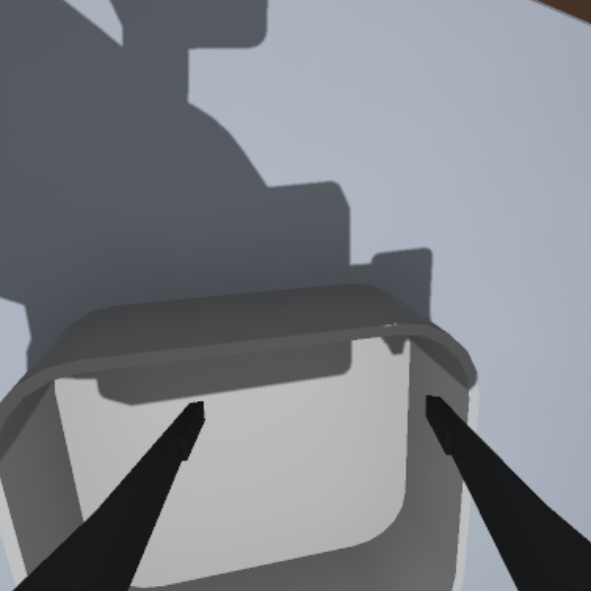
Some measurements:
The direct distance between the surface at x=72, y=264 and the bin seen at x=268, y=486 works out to 132mm.
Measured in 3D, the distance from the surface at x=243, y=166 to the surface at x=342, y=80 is 50mm.
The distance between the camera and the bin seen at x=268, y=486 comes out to 205mm.
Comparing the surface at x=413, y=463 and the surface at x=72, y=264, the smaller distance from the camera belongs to the surface at x=72, y=264.
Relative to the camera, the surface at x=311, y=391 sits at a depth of 195mm.
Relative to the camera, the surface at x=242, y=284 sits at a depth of 178mm.
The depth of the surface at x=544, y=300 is 209mm.
